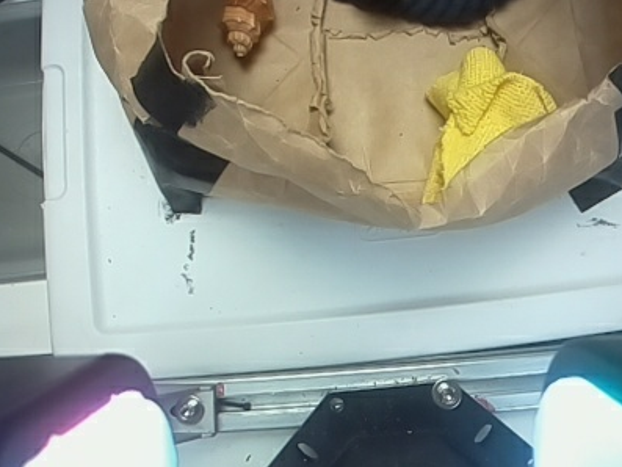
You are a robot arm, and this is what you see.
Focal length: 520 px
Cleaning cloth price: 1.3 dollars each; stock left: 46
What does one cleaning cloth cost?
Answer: 1.3 dollars
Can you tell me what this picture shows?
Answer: A taped brown paper container holding a crumpled yellow cloth, a shell-like spiral object and something dark and ribbed sits on a white surface, with gripper parts and a metal rail at the bottom.
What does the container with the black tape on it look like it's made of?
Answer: It looks like it's made of crinkled brown paper.
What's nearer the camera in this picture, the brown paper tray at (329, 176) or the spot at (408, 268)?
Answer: brown paper tray
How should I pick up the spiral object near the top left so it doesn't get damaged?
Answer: Grip it gently around its widest part, since its ridges and pointed tip could chip.
